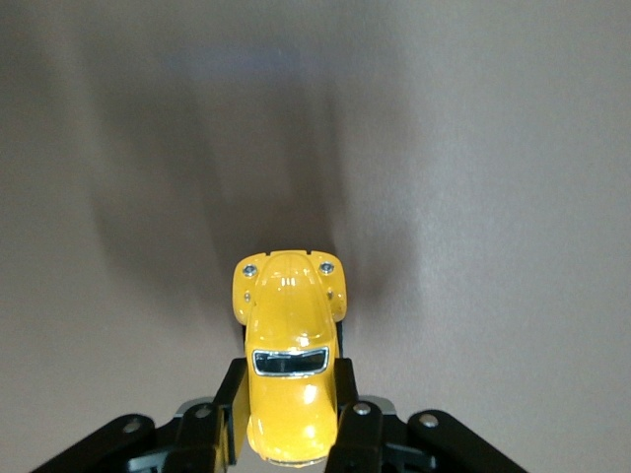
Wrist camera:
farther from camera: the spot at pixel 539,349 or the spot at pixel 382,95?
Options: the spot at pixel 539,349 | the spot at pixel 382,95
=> the spot at pixel 539,349
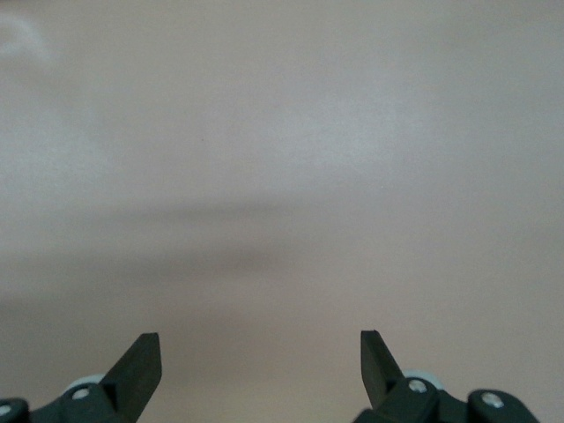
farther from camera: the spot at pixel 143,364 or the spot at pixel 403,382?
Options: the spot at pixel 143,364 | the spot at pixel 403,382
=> the spot at pixel 143,364
